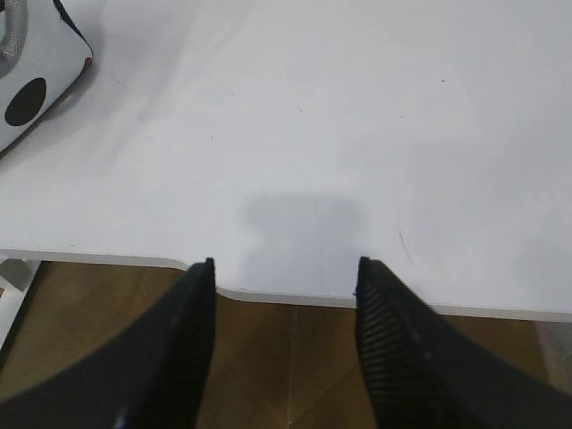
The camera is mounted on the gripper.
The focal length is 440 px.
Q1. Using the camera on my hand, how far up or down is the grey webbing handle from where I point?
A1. up 0.042 metres

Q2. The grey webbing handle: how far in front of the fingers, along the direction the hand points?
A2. 0.262 metres

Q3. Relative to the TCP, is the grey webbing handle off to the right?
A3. no

